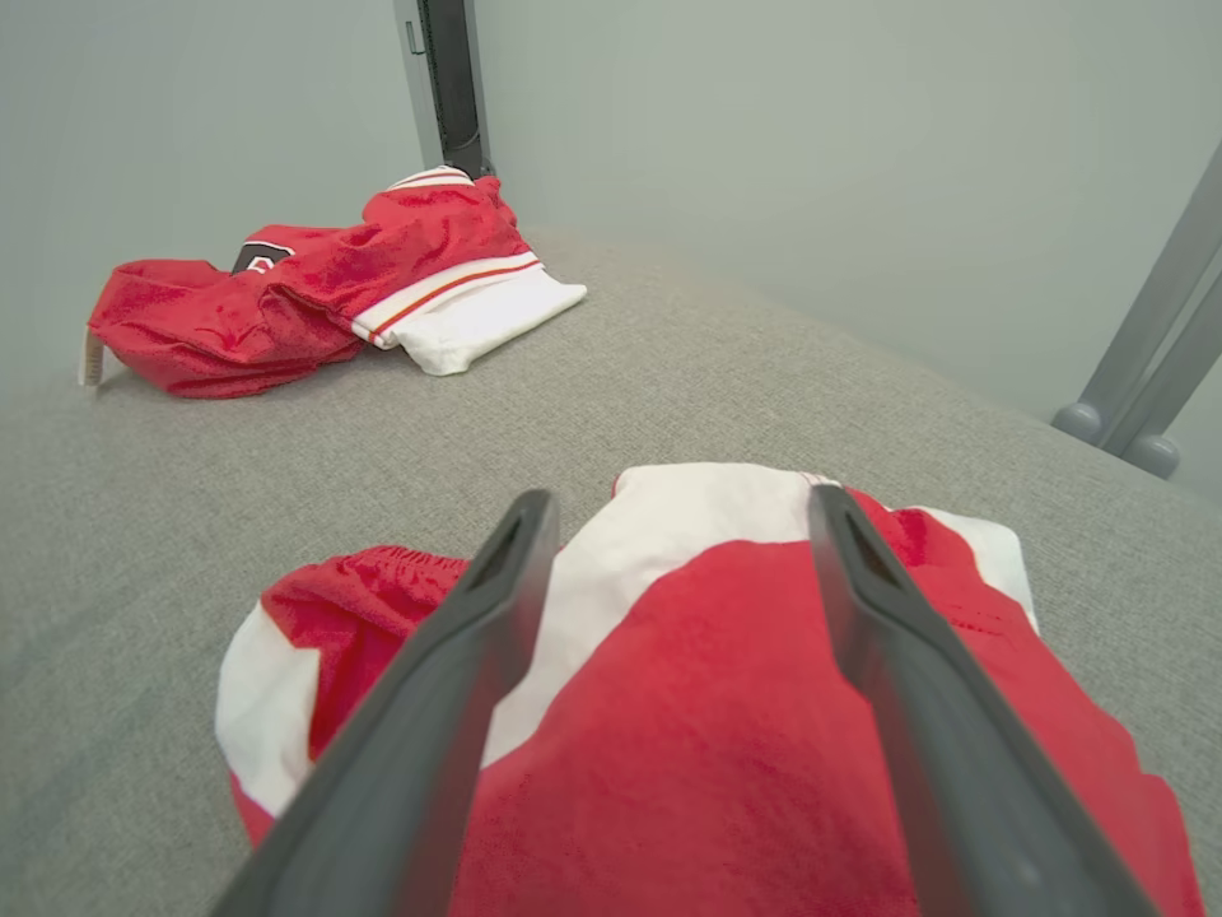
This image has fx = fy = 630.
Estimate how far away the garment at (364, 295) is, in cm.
37.3
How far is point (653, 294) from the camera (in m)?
0.435
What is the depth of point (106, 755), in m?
0.198
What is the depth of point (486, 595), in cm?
8.5
